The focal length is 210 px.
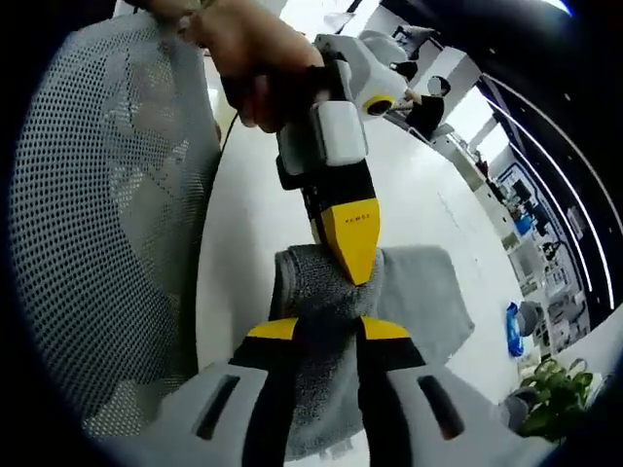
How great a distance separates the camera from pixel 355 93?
0.399 ft

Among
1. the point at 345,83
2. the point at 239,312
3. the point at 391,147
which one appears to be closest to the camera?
the point at 345,83

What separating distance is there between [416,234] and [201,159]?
34.4 centimetres

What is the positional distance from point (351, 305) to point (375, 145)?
481 mm

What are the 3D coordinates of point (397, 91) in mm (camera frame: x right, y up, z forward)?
(59, 106, 129)

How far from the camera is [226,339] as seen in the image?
0.13 m

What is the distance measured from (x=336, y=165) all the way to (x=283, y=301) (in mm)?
74

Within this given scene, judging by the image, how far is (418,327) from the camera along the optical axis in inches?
8.63

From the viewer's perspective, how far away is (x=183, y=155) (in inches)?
5.98

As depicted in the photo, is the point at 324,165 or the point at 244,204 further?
the point at 244,204

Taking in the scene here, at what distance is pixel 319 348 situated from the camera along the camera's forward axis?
0.10 metres

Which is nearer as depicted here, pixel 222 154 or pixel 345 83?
pixel 345 83

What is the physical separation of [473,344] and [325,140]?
40.9 centimetres

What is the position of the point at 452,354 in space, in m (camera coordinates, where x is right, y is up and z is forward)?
(0.193, -0.191, 0.216)

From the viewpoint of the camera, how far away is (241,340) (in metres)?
0.14

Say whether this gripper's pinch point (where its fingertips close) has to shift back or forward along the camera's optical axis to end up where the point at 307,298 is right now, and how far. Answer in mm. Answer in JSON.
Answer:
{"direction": "back", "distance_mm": 24}

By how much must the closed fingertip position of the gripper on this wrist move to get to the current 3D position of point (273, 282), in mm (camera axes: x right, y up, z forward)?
(-56, 5, 49)

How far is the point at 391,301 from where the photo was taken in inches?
8.74

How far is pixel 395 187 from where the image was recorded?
0.41 m

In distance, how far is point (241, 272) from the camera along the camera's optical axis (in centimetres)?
16.8

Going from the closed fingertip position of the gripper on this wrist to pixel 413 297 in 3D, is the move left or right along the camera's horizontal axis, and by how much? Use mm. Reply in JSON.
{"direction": "right", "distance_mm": 109}

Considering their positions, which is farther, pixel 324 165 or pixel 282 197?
pixel 282 197

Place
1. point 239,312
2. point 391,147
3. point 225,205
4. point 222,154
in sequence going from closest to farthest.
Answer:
point 239,312
point 225,205
point 222,154
point 391,147

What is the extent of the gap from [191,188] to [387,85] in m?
0.20

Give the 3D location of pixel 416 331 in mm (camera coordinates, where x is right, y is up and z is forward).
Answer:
(116, -131, 214)

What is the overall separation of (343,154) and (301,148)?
24mm

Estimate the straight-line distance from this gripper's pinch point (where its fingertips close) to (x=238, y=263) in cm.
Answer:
10.0
